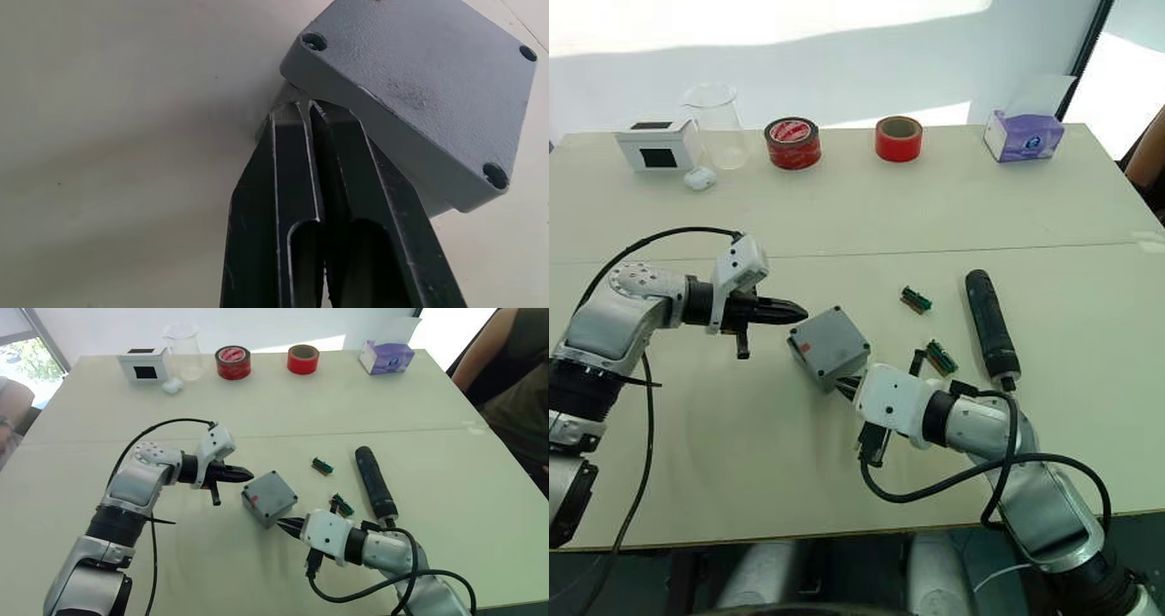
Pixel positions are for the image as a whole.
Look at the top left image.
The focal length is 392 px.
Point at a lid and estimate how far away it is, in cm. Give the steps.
Pixel: (419, 86)
Endpoints: (332, 2), (516, 151)
Size in the image = sqrt((516 - 332)**2 + (151 - 2)**2) = 237 px
True size ~ 6.8 cm
Distance = focal length * true size / size in the image = 392 * 6.8 / 237 = 11.2 cm
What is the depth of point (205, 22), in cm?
18.4
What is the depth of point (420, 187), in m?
0.110
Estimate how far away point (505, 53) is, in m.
0.135
